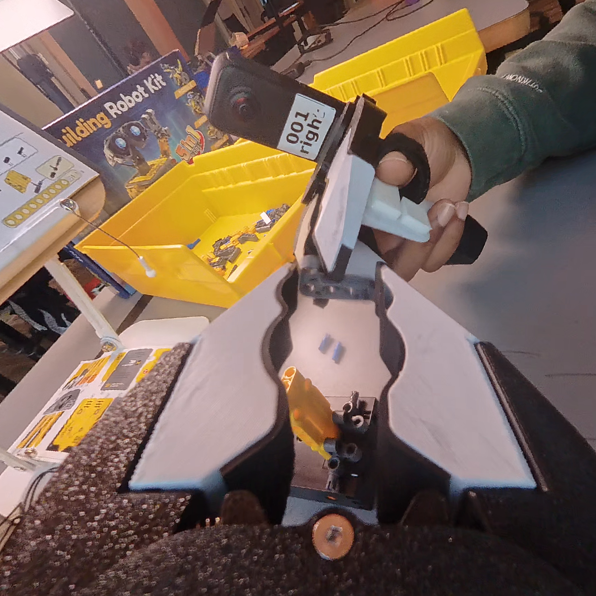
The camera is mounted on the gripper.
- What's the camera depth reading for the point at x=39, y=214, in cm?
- Estimated at 34.1 centimetres.
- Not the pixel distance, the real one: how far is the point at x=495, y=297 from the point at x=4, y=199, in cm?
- It's about 39.6 centimetres.
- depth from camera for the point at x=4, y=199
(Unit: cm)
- Its depth is about 33.3 centimetres.
